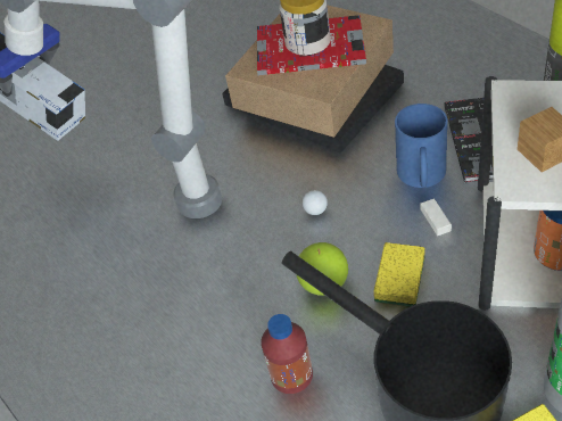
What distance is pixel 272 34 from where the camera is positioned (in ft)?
4.738

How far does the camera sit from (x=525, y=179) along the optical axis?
3.274 ft

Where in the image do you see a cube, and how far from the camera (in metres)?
(546, 139), 0.970 metres

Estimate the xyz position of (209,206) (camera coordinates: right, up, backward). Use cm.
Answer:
(-11.4, 0.6, -131.6)

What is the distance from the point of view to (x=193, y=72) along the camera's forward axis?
1.586m

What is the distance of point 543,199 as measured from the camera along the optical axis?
3.190 feet

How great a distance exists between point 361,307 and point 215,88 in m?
0.651

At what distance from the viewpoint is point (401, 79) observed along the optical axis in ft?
4.823

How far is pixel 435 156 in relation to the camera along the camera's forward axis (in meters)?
1.263

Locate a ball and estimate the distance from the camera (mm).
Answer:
(314, 203), 1274 mm

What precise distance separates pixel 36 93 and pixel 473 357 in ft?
2.539

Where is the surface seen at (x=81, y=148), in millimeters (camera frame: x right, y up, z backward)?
(-356, 111, -1481)

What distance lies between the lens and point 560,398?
100.6 centimetres

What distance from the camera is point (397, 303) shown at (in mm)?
1165

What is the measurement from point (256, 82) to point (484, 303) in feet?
1.763

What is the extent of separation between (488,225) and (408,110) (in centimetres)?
33.8

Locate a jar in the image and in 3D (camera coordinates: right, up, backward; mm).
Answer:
(305, 18), at (40, 314, -1329)
